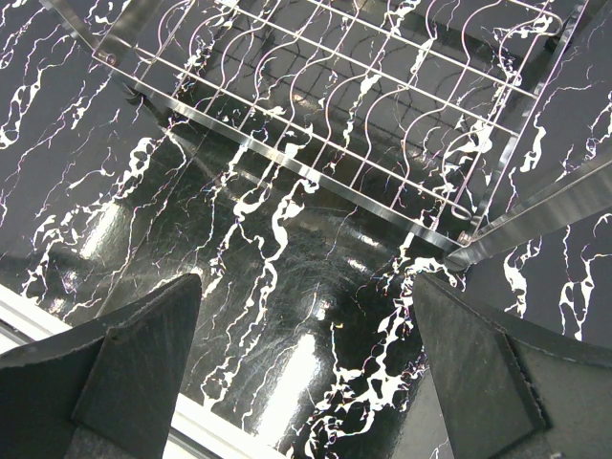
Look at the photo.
[request] Estimate depth: the spot at (135,441). Use cm.
[reply] 9.4 cm or so.
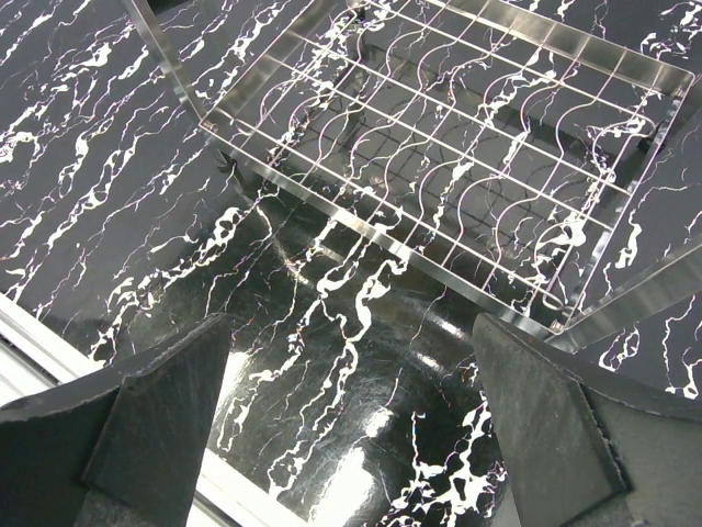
[request] Estimate depth: the spot at (610,299). Use cm.
[reply] 24.5 cm or so.
